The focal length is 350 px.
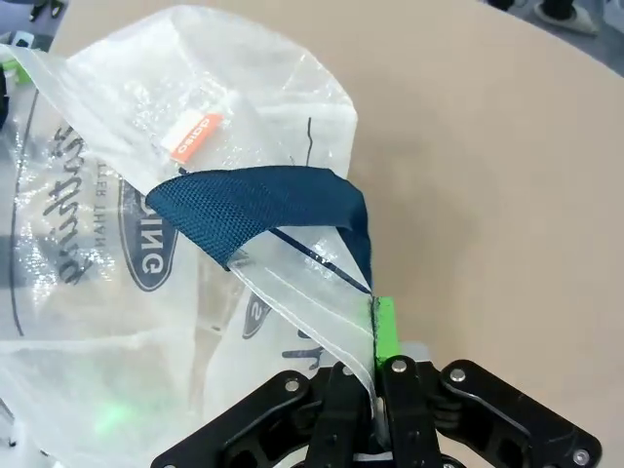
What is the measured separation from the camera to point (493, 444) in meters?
0.078

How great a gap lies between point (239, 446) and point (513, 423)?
2.76 inches

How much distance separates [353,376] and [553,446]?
6.1 centimetres

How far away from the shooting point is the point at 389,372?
0.098m

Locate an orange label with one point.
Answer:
(193, 136)

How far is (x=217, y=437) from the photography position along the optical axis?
76 mm

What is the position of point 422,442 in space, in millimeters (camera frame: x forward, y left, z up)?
(69, -25, -46)

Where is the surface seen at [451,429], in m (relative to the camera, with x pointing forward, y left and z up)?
(0.092, -0.043, -0.058)

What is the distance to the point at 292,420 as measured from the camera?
0.300 ft

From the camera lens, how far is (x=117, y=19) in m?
0.342

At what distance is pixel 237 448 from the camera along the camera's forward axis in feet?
0.250

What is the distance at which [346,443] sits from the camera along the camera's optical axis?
0.073 m

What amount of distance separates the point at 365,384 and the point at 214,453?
4.8cm

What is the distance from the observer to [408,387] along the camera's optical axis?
0.294ft
